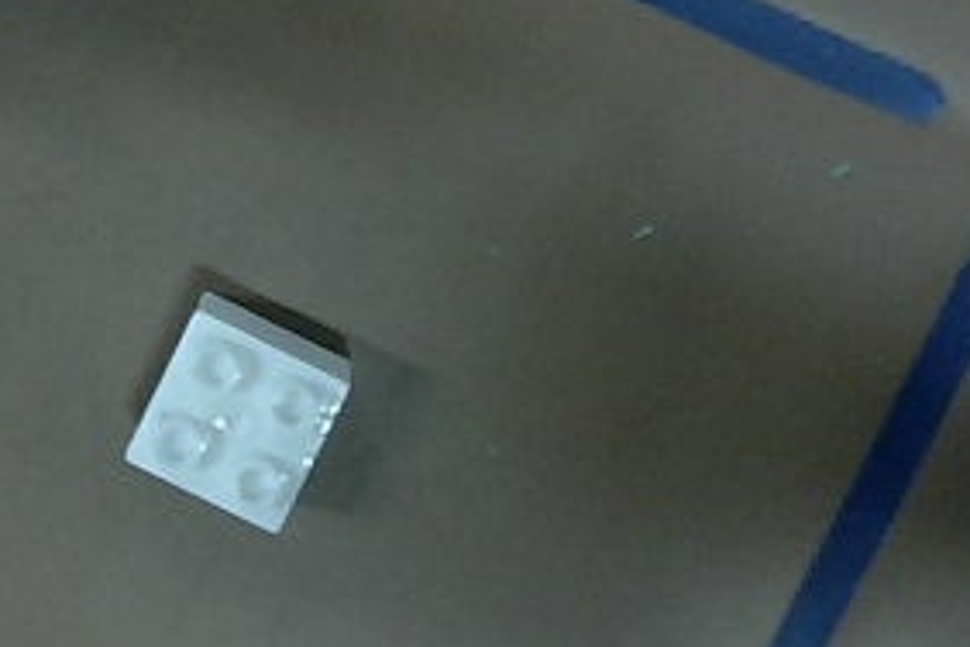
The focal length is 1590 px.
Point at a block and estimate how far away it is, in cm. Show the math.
Pixel: (249, 397)
Edges: (199, 497), (283, 328)
Apparent span = sqrt((283 - 199)^2 + (497 - 328)^2) = 189 px
True span: about 3.4 cm
Distance = focal length * true span / apparent span = 1590 * 3.4 / 189 = 28.6 cm
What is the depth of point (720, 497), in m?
0.310
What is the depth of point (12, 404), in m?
0.313
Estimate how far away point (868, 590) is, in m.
0.310
